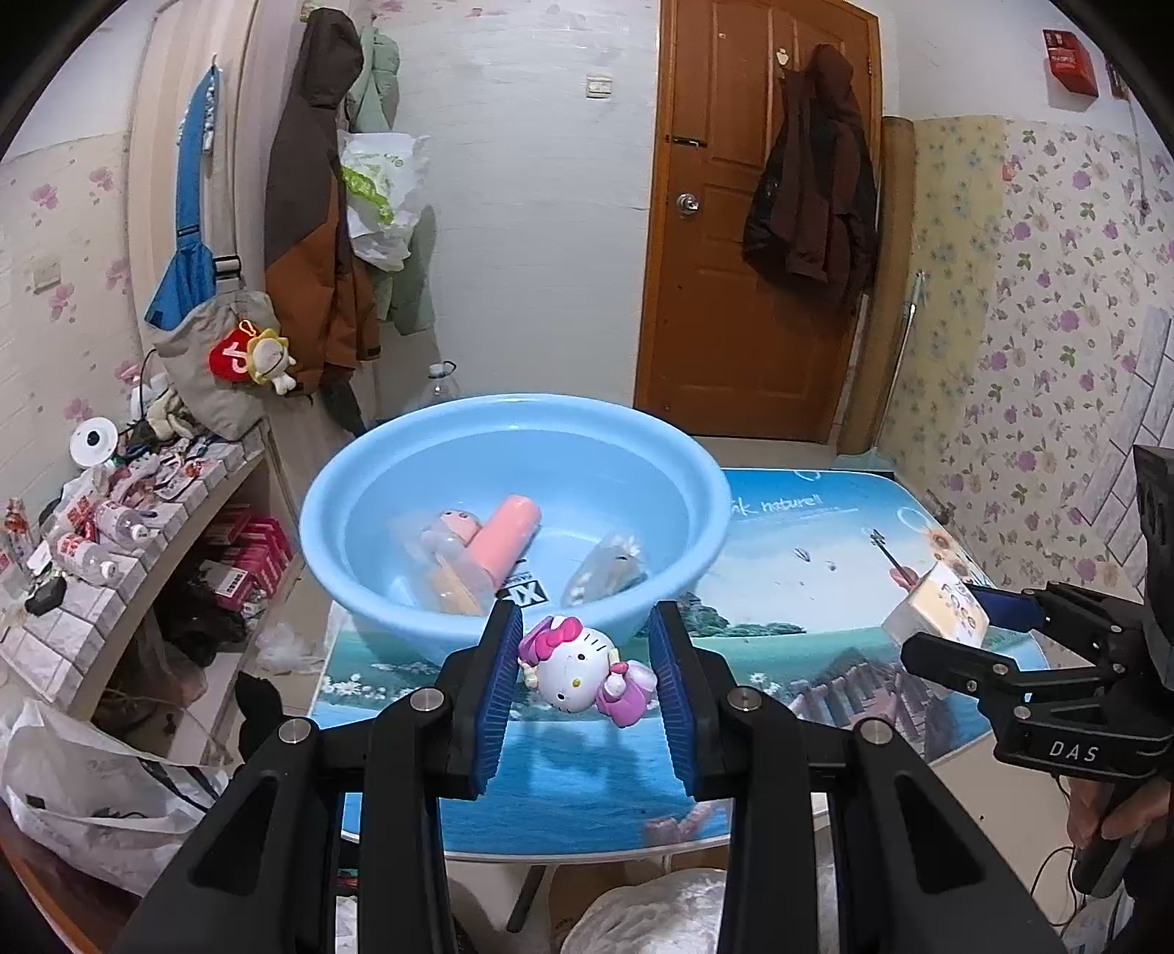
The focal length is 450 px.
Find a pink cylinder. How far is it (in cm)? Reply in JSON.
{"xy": [505, 545], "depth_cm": 31.4}
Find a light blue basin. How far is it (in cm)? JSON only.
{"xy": [395, 469], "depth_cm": 31.4}
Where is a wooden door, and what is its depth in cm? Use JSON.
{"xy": [712, 282], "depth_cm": 141.7}
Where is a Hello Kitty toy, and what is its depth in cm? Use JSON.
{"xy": [579, 672], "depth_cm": 10.4}
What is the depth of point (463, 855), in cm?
15.7
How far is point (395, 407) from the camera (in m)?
1.613
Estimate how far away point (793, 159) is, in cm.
101.4
